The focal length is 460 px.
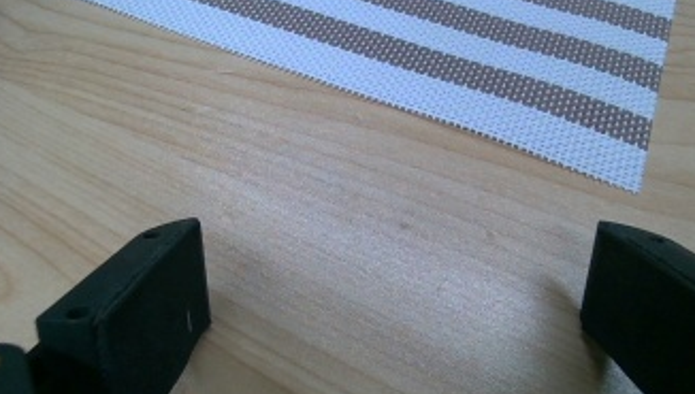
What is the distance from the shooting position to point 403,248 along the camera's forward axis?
0.361 ft

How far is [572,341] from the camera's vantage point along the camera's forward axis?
3.87 inches

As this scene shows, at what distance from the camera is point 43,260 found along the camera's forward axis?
0.360 ft

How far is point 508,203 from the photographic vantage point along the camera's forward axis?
0.115m

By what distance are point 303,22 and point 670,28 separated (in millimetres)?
117

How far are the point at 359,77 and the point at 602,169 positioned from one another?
0.232 feet

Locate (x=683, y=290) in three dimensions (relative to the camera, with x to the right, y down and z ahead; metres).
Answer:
(0.049, 0.014, 0.065)

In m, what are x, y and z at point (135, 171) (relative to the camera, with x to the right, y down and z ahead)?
(-0.055, -0.007, 0.122)

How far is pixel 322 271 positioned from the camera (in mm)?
107

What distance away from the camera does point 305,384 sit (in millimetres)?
95

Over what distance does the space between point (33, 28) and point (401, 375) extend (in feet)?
0.503

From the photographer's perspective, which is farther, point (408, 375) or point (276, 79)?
point (276, 79)

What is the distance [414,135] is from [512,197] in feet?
0.100

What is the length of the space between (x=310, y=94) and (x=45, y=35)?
0.288 ft

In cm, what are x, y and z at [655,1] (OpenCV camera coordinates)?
(10.2, -6.5, 15.3)

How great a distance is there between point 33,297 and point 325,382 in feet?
0.229

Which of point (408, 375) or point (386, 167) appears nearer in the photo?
point (408, 375)

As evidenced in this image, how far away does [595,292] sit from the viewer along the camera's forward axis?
0.279 feet

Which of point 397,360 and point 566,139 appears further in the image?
point 566,139

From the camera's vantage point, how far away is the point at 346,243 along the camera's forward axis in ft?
0.363

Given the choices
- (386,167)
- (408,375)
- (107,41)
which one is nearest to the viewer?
(408,375)

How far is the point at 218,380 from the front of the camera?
95mm

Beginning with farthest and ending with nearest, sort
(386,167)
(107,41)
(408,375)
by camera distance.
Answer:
(107,41) → (386,167) → (408,375)
